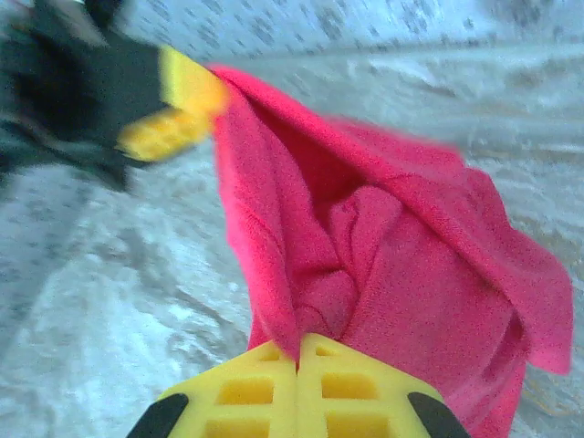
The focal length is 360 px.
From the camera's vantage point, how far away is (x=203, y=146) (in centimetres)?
54.9

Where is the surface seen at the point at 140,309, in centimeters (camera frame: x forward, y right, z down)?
(47.7, -20.5, 12.1)

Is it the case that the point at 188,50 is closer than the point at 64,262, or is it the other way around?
the point at 64,262

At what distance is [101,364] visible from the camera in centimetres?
46.9

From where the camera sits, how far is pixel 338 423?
59mm

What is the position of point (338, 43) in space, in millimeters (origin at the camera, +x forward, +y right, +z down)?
(510, 64, -253)

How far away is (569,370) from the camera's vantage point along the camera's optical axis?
27.0 centimetres

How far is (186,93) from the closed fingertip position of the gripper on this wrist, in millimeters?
147

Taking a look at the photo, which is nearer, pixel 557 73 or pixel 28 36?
pixel 28 36

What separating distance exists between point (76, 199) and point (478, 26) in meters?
0.705

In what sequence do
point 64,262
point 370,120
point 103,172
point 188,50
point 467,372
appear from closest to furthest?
point 467,372
point 103,172
point 370,120
point 64,262
point 188,50

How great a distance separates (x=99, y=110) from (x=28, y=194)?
56.0cm

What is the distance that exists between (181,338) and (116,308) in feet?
0.427

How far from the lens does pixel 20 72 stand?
0.152m

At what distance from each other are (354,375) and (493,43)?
0.464 m

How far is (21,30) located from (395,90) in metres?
0.380

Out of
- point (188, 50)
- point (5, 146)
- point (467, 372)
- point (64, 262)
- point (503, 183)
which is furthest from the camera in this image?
point (188, 50)

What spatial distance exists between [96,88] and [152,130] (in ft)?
0.109

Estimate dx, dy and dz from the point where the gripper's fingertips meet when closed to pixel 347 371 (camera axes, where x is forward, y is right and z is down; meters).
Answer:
(-0.022, 0.010, -0.005)

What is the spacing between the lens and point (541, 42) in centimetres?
38.3

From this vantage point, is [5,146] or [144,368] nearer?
[5,146]

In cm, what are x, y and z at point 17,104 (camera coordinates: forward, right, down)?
(15.4, -12.0, -5.0)

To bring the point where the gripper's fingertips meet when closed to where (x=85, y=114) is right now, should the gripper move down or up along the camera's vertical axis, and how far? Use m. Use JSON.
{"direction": "up", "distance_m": 0.088}

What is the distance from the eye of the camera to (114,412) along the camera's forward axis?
431 millimetres

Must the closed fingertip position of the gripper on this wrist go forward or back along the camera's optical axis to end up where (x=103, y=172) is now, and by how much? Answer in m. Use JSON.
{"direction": "forward", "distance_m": 0.110}

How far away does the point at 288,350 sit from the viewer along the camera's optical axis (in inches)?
3.16

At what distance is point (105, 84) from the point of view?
179 mm
